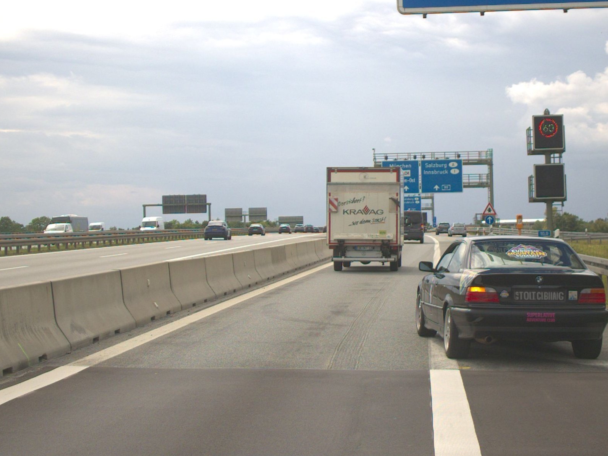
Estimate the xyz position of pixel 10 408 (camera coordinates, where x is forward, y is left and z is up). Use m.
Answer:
(10.54, 2.37, -1.45)

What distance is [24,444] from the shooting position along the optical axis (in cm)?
885

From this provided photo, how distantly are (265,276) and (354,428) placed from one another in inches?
857

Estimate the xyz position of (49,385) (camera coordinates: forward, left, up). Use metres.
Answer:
(12.15, 2.37, -1.46)

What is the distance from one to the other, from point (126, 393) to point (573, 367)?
4.87 m

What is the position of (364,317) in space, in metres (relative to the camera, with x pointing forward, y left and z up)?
(20.44, -0.94, -1.39)

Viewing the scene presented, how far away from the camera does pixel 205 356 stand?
14723mm

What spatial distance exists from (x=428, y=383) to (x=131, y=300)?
279 inches

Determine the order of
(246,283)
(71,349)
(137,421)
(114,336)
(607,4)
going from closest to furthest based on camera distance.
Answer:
(137,421) → (71,349) → (114,336) → (607,4) → (246,283)

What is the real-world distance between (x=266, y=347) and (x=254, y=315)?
5289mm

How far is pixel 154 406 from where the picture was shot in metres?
10.7

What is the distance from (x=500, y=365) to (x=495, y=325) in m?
0.71

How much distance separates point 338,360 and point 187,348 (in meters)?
2.25

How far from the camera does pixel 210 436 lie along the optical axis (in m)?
9.23

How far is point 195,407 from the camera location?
35.1 feet

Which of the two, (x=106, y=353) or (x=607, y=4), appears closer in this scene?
(x=106, y=353)

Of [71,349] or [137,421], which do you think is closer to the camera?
[137,421]

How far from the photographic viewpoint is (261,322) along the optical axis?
1961cm

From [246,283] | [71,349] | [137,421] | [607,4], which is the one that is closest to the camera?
[137,421]

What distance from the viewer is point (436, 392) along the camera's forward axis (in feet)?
38.2

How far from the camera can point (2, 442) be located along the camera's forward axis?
8.98 meters

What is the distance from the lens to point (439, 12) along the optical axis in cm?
2236

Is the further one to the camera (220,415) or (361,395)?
(361,395)
